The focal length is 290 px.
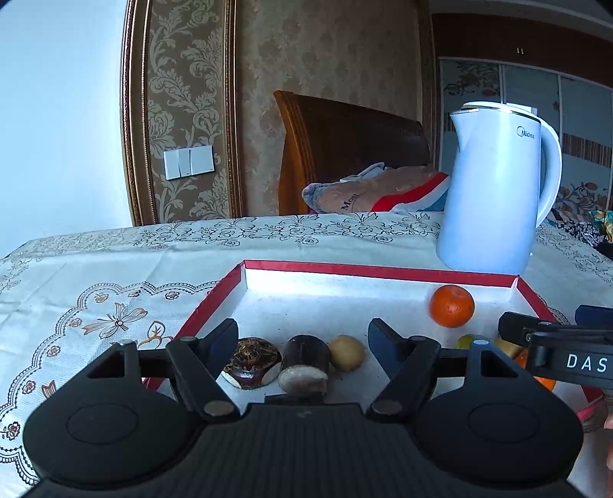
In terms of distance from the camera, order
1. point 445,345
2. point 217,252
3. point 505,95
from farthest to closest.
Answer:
point 505,95
point 217,252
point 445,345

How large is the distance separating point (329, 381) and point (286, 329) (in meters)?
0.072

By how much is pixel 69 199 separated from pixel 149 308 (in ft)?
2.127

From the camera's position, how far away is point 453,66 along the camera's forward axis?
8.622ft

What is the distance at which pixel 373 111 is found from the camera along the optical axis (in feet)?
5.208

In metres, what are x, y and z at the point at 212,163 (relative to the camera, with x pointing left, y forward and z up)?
(0.304, 0.894, 0.307)

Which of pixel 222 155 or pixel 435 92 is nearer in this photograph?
pixel 222 155

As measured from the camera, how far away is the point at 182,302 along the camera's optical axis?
0.291m

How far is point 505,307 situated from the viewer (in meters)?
0.260

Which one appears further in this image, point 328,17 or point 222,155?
point 328,17

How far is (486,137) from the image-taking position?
11.06 inches

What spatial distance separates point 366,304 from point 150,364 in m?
0.226

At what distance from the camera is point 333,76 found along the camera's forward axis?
1314mm

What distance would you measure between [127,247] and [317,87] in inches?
47.70

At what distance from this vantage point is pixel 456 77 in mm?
2680

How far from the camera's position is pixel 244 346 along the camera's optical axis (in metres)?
0.198

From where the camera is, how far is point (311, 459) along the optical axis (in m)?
0.045

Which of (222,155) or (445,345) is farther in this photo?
(222,155)

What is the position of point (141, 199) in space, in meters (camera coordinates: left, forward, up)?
(0.473, 0.737, 0.164)

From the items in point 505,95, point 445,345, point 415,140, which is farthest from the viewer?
point 505,95

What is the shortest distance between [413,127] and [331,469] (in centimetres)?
253.6

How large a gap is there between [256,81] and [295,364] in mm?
1119

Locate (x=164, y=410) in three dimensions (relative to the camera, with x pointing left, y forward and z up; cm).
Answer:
(3.3, 5.5, -3.7)
